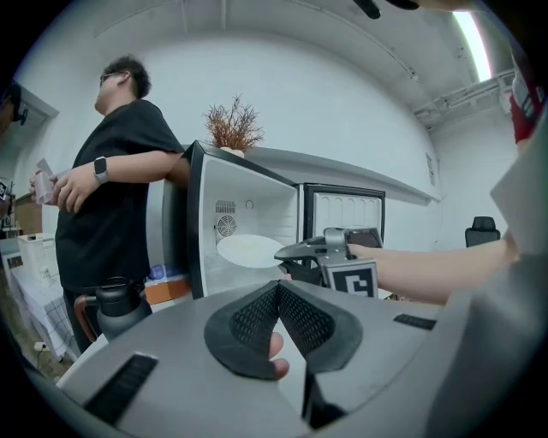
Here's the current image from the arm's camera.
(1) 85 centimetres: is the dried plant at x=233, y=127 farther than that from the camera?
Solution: No.
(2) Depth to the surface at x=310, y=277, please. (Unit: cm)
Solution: 18.1 centimetres.
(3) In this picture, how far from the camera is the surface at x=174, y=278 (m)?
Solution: 0.298 metres.
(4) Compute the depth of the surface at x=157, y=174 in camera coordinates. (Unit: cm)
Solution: 33.5 centimetres.
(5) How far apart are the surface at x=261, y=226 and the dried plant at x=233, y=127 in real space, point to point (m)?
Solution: 0.424 metres.
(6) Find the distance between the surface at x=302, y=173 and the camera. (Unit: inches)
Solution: 35.1 inches.
